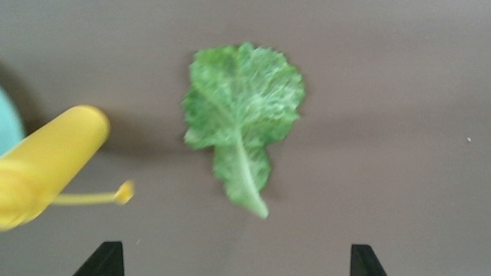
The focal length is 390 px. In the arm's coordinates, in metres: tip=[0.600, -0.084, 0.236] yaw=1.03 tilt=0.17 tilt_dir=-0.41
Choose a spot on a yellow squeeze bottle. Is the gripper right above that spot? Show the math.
Yellow squeeze bottle: pixel (13, 190)
Spot straight below the gripper: (247, 110)
Error right in the picture: about -0.152 m
Error up in the picture: about -0.015 m
Picture right, in the arm's axes = (cos(yaw), sin(yaw)) = (cos(1.03), sin(1.03)) = (0.515, 0.857)
Picture up, in the arm's axes = (-sin(yaw), cos(yaw)) = (-0.857, 0.515)
Move = error right * picture right + error up * picture up = -0.152 * (0.515, 0.857) + (-0.015) * (-0.857, 0.515) = (-0.065, -0.138) m
Goal = tip + move = (0.600, -0.084) + (-0.065, -0.138) = (0.535, -0.222) m
Length of the move = sqrt((-0.065)^2 + (-0.138)^2) = 0.153 m
Lined up (within 0.02 m)? 0.153 >= 0.02, so no
